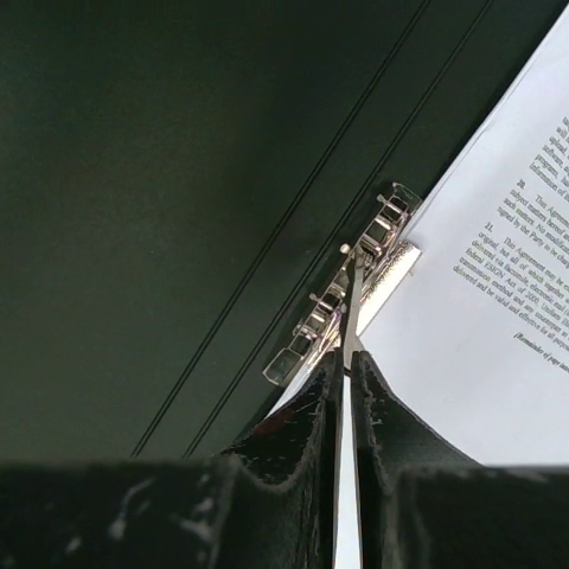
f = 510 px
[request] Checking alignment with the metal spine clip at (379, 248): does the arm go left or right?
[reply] Right
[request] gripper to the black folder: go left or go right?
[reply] Left
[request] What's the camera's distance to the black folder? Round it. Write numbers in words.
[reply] Eighteen centimetres
